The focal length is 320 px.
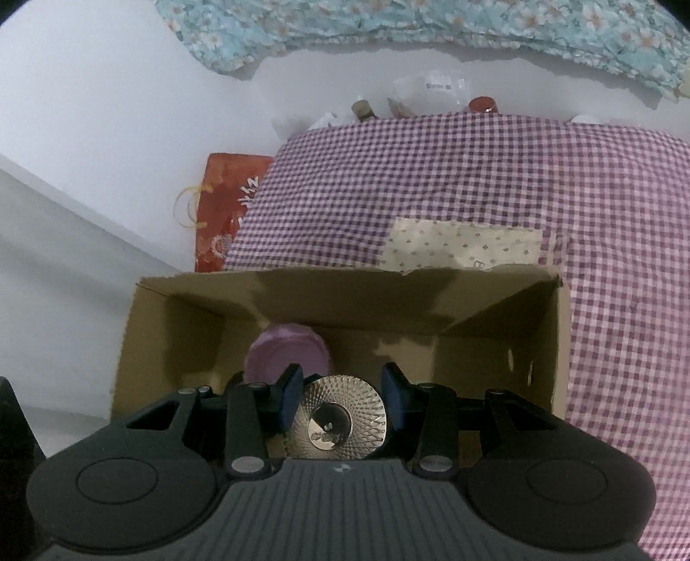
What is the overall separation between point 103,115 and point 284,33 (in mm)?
471

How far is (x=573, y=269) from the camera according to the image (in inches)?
7.16

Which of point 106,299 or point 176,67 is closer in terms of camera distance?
point 176,67

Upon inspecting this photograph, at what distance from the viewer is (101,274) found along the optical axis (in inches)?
34.60

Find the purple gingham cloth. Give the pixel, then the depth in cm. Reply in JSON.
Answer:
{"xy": [474, 181], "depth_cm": 23.4}

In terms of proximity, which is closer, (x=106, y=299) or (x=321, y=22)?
(x=321, y=22)

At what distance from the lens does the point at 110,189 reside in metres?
0.565

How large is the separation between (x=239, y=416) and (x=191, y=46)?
0.946m

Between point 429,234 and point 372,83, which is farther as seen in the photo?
point 372,83

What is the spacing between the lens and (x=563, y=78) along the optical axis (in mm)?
451

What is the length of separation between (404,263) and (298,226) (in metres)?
0.122

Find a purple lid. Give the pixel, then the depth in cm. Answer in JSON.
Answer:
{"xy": [285, 352], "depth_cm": 23.2}

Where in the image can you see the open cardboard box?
[555,345]

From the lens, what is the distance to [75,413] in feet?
2.701

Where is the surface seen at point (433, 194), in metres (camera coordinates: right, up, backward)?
(0.076, 0.082, -0.250)

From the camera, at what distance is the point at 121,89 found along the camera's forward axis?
50.3cm

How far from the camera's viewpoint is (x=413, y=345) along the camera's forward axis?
216 millimetres

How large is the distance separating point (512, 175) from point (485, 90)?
580mm

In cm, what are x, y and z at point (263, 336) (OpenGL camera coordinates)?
(-5.7, -3.1, -23.4)

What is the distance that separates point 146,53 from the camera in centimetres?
51.7
